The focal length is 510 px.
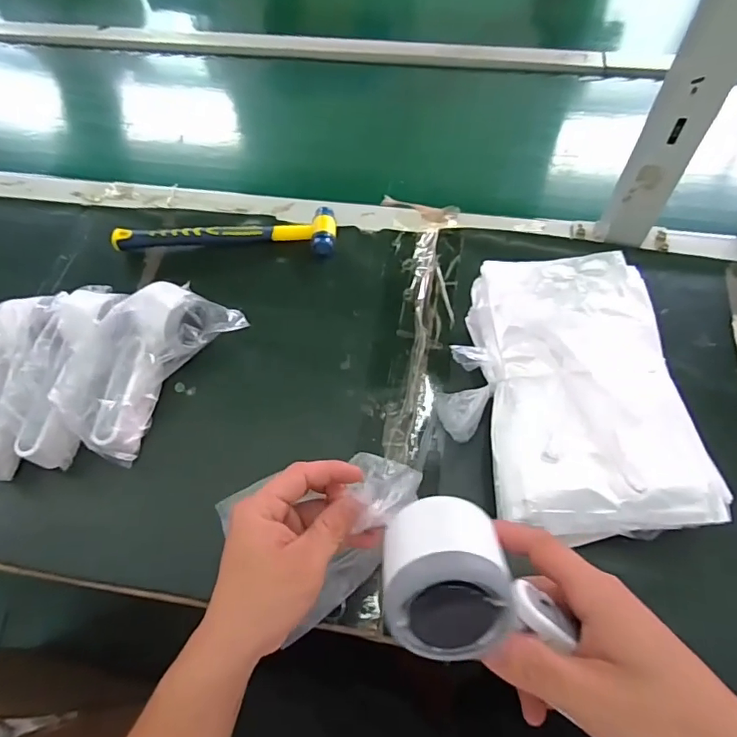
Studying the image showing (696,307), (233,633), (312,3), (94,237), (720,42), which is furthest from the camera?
(312,3)

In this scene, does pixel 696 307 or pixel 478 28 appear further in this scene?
pixel 478 28

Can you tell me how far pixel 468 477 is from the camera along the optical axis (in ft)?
1.43

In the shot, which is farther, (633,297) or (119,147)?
(119,147)

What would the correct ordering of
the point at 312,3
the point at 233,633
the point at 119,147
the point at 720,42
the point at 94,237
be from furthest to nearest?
the point at 119,147 > the point at 312,3 > the point at 94,237 > the point at 720,42 > the point at 233,633

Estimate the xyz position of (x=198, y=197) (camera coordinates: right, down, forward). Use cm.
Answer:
(-20.5, -20.6, 61.9)

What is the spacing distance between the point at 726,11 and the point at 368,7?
222.9cm

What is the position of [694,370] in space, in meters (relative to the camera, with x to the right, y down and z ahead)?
(0.309, 0.002, 0.481)

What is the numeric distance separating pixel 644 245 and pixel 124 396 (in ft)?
1.78

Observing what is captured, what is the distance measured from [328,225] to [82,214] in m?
0.31

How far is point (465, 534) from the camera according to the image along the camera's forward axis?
252 millimetres

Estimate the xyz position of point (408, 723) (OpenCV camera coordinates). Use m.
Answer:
(0.039, 0.349, 0.495)

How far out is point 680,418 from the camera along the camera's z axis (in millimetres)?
402

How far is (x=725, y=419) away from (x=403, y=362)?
293 millimetres

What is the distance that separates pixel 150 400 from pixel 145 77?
6.138 feet

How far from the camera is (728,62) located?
14.80 inches

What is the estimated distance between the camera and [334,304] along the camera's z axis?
531 millimetres

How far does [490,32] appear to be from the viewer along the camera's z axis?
209.0cm

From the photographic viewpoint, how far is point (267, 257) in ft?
1.83

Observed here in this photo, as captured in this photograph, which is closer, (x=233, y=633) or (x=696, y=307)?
(x=233, y=633)

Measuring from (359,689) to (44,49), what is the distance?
205.5 cm

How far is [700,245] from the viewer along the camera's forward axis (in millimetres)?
555

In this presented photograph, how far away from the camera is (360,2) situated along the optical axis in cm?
215.1
